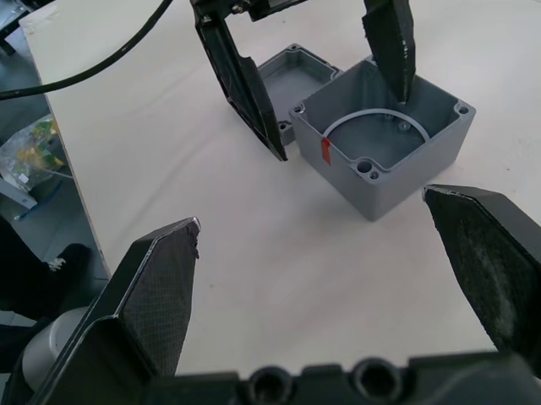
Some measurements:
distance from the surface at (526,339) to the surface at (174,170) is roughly 21.9 cm
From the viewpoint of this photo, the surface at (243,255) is 19.5 cm away.
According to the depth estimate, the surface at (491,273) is 7.2 cm from the camera.
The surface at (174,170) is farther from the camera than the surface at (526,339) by 17.7 cm.
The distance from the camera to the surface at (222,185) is 22.6 cm.
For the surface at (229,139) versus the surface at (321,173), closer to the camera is the surface at (321,173).
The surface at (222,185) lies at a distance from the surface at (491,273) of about 17.7 cm.
